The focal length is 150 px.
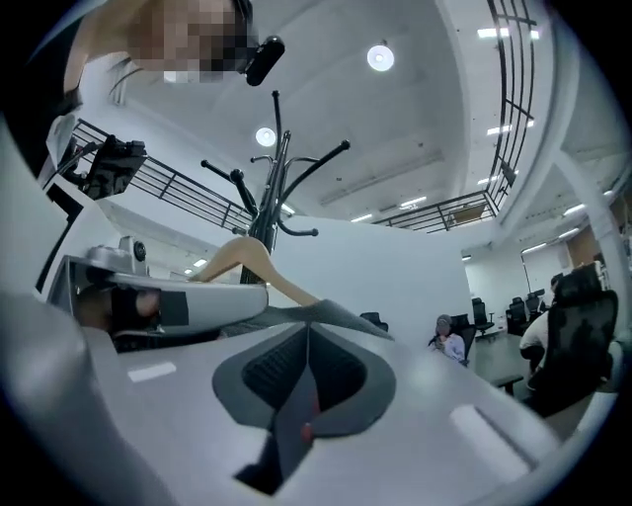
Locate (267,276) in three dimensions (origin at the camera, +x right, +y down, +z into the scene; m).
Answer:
(-0.070, 0.037, 0.212)

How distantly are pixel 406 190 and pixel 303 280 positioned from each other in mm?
5358

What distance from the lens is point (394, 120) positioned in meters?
3.015

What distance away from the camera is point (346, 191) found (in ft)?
18.908

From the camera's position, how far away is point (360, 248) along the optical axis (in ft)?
8.363

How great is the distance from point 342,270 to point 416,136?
178.23 inches

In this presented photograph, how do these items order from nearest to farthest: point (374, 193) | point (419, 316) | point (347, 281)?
point (419, 316) → point (347, 281) → point (374, 193)

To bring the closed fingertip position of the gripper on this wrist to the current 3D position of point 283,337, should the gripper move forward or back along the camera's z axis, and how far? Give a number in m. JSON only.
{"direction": "back", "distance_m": 0.023}

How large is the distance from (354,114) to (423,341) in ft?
16.811

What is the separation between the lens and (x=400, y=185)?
5024mm

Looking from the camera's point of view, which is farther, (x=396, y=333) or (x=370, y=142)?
(x=370, y=142)

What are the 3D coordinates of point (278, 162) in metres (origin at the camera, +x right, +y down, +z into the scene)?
(-0.104, -0.258, 0.395)

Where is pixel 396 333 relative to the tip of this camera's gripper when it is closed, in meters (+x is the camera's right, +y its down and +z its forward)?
(1.120, 1.074, 1.626)

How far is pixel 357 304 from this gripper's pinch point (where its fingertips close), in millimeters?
2344

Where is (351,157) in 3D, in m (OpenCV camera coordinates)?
(1.202, -3.070, 4.394)

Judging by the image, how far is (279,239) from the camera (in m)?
4.049

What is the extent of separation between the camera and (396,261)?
83.15 inches

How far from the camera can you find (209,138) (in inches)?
133.02

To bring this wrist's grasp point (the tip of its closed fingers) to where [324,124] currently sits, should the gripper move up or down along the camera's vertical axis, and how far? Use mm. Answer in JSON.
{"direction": "up", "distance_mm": 3631}

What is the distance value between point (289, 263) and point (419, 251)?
260.7 cm

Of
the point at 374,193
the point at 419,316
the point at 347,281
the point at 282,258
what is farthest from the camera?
the point at 374,193

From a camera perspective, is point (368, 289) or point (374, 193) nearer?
point (368, 289)

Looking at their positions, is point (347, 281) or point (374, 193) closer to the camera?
point (347, 281)

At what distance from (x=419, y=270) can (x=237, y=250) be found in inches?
92.14

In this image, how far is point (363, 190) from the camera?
5.464 metres

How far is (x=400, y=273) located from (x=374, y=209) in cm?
505.7

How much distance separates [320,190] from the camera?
578.7cm
